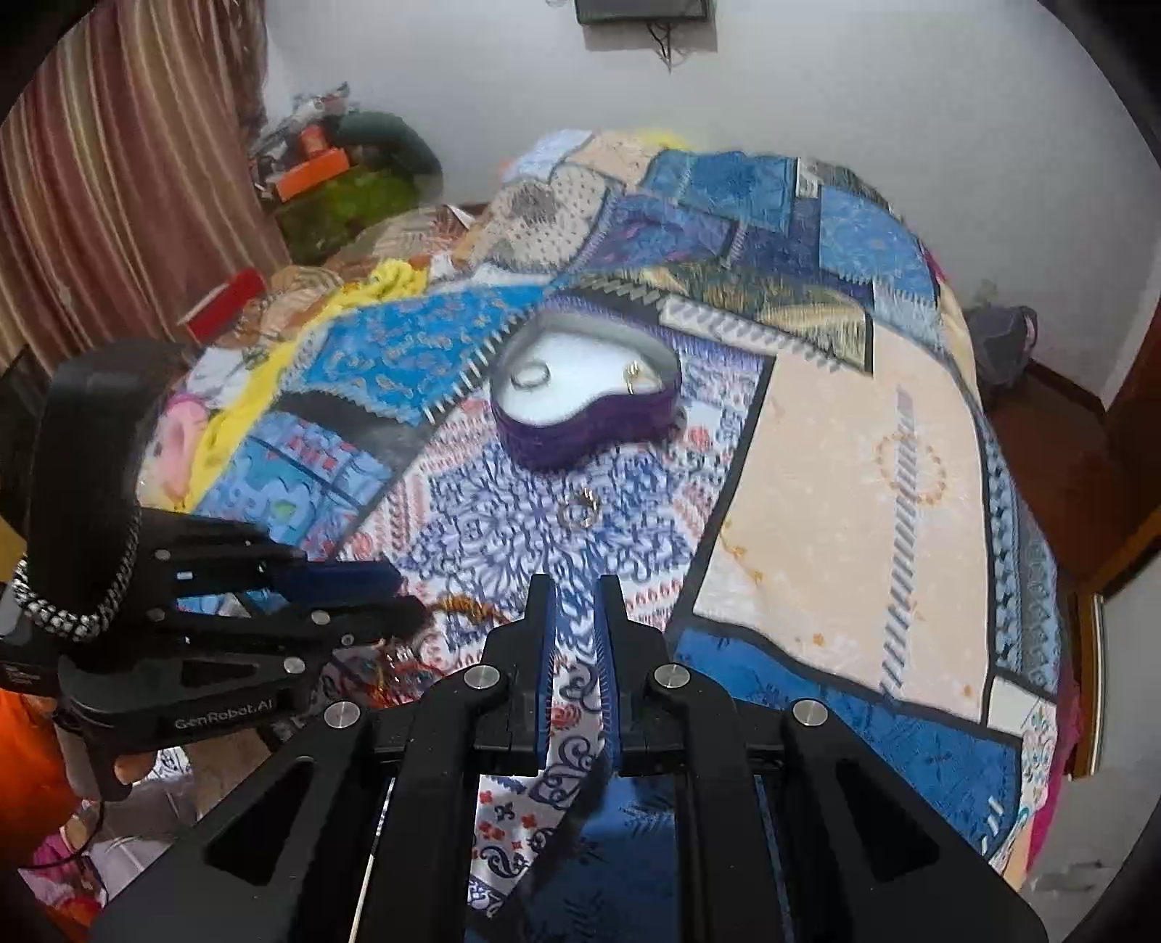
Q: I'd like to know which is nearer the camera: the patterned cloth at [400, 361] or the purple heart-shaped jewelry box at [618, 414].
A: the purple heart-shaped jewelry box
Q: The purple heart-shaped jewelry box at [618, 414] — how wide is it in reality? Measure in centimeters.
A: 9.7 centimeters
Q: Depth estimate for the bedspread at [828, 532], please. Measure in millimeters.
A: 193 millimeters
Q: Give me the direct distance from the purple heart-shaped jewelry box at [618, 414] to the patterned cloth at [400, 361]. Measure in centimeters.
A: 18.9 centimeters
